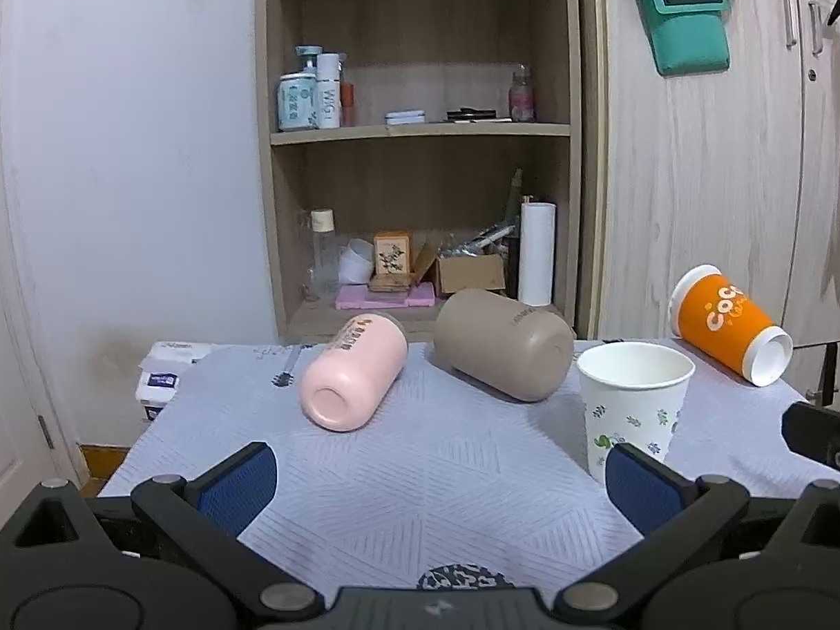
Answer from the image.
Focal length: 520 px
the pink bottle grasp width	6 centimetres.
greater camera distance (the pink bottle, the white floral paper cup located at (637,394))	The pink bottle.
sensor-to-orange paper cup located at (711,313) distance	46 centimetres.
